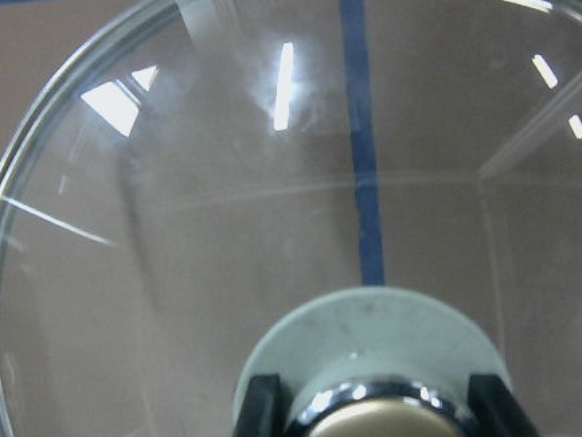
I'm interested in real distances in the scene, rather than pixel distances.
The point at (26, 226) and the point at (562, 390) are 250 mm apart.
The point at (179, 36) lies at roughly 248 mm from the camera.
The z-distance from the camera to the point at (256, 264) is 283 mm.
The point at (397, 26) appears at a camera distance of 251 mm.
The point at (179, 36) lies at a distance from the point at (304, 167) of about 71 mm.
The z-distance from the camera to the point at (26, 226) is 286 mm.
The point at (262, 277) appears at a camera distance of 284 mm.
